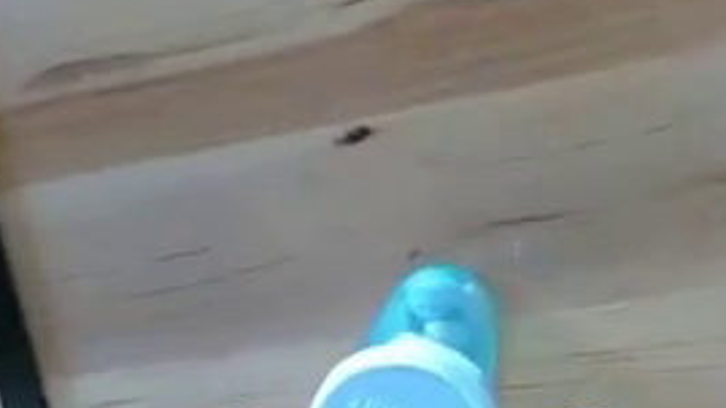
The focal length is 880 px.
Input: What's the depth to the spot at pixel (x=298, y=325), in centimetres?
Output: 18.3 cm
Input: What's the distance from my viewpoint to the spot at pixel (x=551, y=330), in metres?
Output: 0.174 m
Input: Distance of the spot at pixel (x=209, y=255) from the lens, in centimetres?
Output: 18.5 cm
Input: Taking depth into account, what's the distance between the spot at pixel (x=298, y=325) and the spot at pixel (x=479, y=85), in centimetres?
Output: 6.1 cm
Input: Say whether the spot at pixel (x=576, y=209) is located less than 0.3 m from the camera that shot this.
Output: yes
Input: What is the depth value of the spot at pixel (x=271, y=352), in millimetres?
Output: 185 mm
